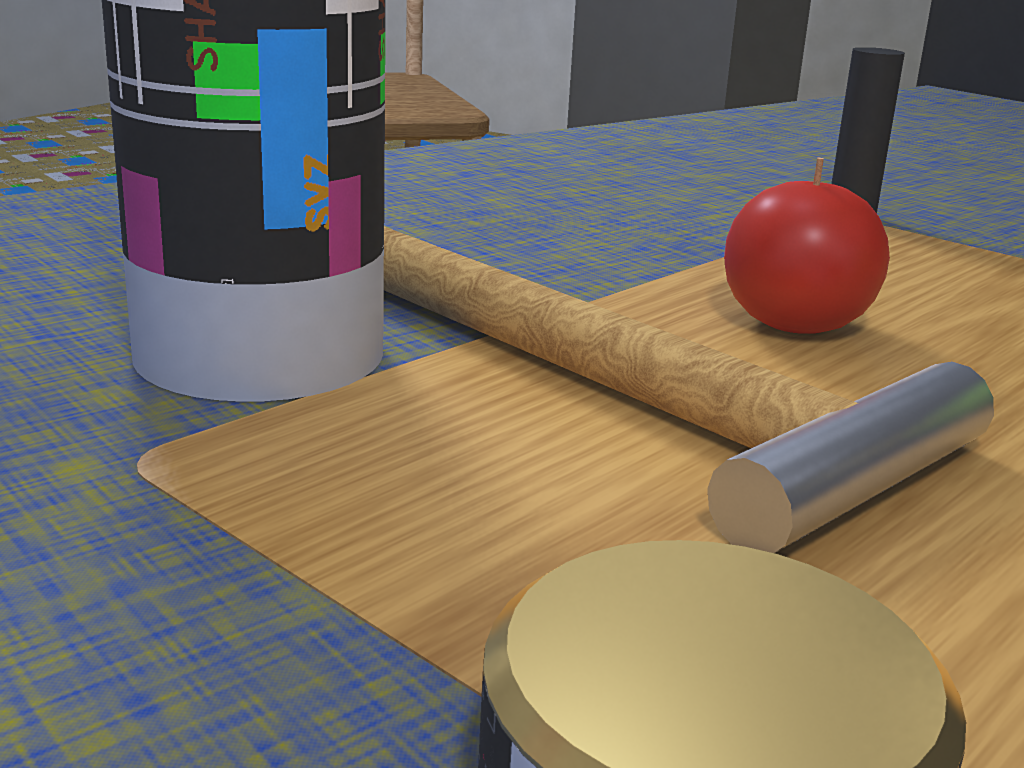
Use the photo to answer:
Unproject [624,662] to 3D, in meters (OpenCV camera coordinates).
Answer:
(0.020, 0.049, 0.207)

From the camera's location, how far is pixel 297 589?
0.939 ft

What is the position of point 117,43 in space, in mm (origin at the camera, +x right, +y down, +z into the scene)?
(-118, -102, 353)

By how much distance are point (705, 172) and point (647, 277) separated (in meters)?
0.226

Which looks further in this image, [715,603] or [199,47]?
[199,47]

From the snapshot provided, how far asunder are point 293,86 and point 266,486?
0.118 metres

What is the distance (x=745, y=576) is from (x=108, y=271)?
35.4 centimetres

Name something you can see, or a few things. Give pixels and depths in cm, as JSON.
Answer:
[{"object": "cylinder", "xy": [867, 121], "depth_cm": 61.1}]

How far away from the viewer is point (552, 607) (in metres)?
0.221

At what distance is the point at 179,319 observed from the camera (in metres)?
0.375

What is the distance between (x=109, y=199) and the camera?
605 millimetres

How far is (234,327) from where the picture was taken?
1.223ft

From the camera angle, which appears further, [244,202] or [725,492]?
[244,202]

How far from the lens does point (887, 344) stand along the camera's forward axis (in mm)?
462

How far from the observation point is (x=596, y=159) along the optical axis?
75.0cm

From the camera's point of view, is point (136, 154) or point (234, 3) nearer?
point (234, 3)

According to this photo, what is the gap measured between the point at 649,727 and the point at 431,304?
283mm

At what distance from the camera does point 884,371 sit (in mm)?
435
